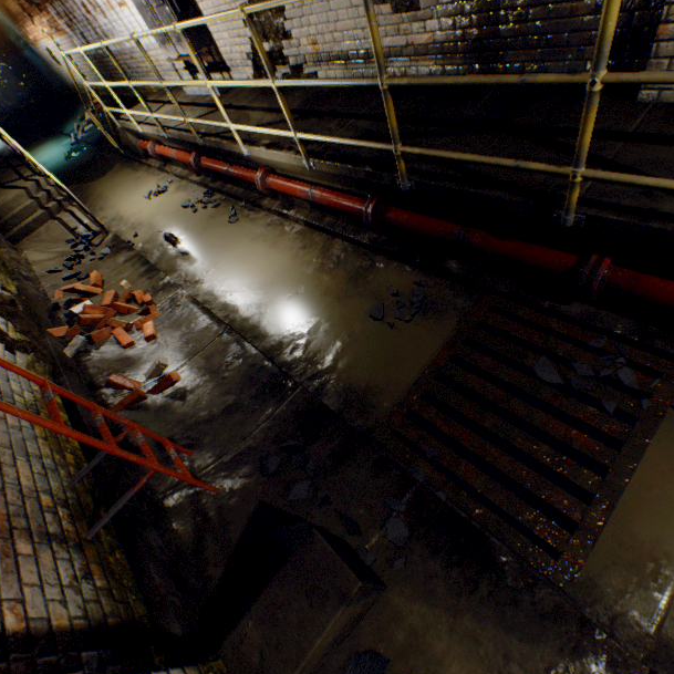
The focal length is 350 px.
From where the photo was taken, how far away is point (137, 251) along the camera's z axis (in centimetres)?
561

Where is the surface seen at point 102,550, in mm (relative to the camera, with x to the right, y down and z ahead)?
(-1303, 1185, 2000)

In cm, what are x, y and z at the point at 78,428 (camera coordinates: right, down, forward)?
(-206, 73, 285)

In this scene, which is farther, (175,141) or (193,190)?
(193,190)

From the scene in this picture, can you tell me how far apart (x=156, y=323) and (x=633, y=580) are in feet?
15.2

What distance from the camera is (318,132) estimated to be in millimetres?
3879

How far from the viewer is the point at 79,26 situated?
8523 millimetres

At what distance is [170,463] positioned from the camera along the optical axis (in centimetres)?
276

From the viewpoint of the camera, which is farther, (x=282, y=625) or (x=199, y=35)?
(x=199, y=35)

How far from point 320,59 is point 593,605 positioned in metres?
5.65

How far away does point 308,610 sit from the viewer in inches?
65.1

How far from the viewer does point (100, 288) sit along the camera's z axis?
16.3 feet

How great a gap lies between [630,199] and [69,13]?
12.4m

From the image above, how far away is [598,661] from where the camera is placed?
166 cm

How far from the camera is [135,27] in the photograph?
22.2ft

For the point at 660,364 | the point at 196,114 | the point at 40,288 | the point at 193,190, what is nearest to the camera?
the point at 660,364

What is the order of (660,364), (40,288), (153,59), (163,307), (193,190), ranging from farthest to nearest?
(153,59), (193,190), (40,288), (163,307), (660,364)

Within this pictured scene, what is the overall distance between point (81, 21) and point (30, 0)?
266cm

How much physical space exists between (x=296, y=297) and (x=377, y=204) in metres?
1.32

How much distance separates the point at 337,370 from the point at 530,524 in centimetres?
179

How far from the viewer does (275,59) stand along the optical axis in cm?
482

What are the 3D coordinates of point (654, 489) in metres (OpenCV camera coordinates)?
(1.82, 0.87, 2.03)

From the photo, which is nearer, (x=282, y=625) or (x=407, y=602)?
(x=282, y=625)
